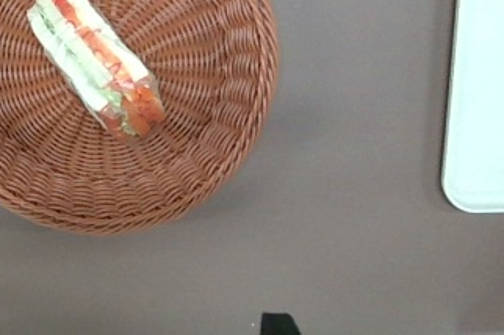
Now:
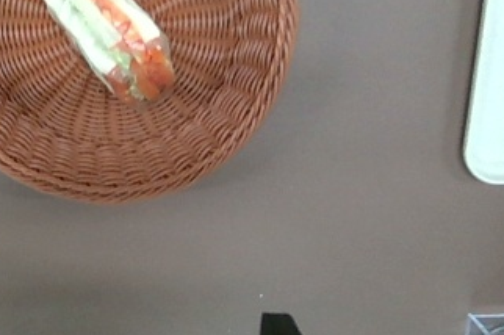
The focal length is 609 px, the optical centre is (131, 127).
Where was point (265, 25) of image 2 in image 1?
[248, 65]
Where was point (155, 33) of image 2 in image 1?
[144, 73]
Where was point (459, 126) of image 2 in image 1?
[436, 157]
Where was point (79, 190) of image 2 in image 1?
[74, 222]
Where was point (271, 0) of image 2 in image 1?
[253, 41]
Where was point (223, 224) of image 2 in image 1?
[214, 255]
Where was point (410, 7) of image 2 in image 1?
[385, 46]
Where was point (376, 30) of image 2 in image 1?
[354, 68]
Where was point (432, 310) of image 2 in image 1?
out of view
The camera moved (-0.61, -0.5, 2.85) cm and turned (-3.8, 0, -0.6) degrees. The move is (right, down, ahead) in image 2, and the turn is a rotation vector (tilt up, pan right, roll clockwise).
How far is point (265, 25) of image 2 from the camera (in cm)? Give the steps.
Same point in image 1: (248, 65)
Lens distortion: small
With the camera's turn undone = (248, 65) rotated by (3.8, 0, 0.6) degrees = (250, 25)
Disparity in x = 250 − 265 = -15 px
Pixels from centre = 250 − 131 = 119 px
Depth = (focal length × move right − pixels from centre × move ahead) ÷ disparity = (609 × (-0.61) − 119 × 2.85) ÷ (-15) = (-371.49 − 339.15) ÷ (-15) = -710.64 ÷ (-15) = 47.4 cm
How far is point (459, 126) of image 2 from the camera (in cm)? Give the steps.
Same point in image 1: (436, 157)
Lens distortion: small
With the camera's turn undone = (436, 157) rotated by (3.8, 0, 0.6) degrees = (436, 120)
Disparity in x = 436 − 459 = -23 px
Pixels from centre = 436 − 131 = 305 px
Depth = (focal length × move right − pixels from centre × move ahead) ÷ disparity = (609 × (-0.61) − 305 × 2.85) ÷ (-23) = (-371.49 − 869.25) ÷ (-23) = -1240.74 ÷ (-23) = 53.9 cm
